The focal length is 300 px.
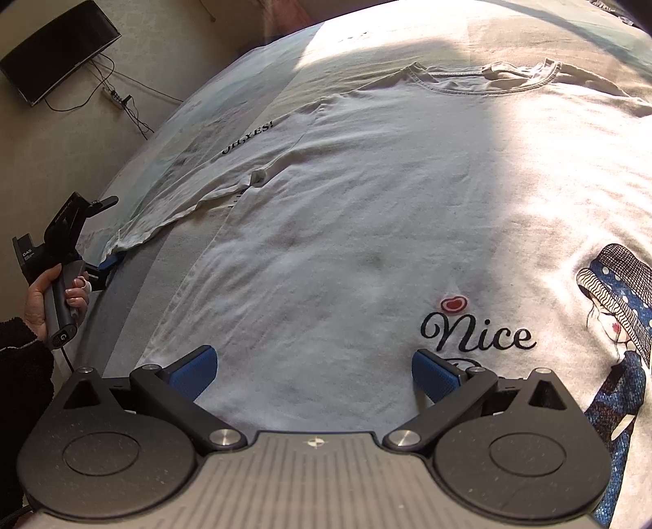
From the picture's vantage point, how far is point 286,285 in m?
0.223

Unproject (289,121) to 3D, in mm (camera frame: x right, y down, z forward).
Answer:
(-36, -221, 382)

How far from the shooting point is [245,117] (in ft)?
1.626

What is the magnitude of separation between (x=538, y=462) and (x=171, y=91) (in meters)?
2.253

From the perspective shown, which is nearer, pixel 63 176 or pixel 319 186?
pixel 319 186

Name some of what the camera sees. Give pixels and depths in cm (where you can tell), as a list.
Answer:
- white long-sleeved shirt (367,204): 22.8 cm
- black screen (57,49)

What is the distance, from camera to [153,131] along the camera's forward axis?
1538 mm

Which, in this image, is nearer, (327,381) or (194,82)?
(327,381)

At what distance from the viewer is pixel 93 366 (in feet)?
1.049

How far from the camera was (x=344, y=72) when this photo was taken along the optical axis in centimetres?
41.4

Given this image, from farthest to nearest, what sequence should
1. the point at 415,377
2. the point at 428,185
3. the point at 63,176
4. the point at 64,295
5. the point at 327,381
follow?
the point at 63,176
the point at 64,295
the point at 428,185
the point at 327,381
the point at 415,377

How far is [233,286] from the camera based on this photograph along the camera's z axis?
0.251 meters

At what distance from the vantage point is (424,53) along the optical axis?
34.7 cm

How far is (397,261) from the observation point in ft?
0.619

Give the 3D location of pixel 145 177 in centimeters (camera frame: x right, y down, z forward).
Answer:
(-41.9, -25.5, 63.7)

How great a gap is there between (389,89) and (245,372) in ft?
1.160

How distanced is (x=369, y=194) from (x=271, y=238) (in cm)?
9.1
